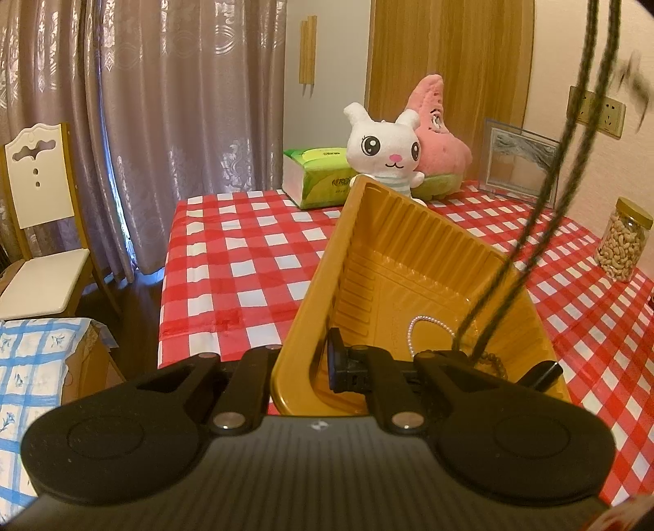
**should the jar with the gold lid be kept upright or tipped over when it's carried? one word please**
upright

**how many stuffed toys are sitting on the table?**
two of them

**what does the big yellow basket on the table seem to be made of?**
plastic

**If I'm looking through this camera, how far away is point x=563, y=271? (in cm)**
The picture puts point x=563, y=271 at a depth of 38.8 cm.

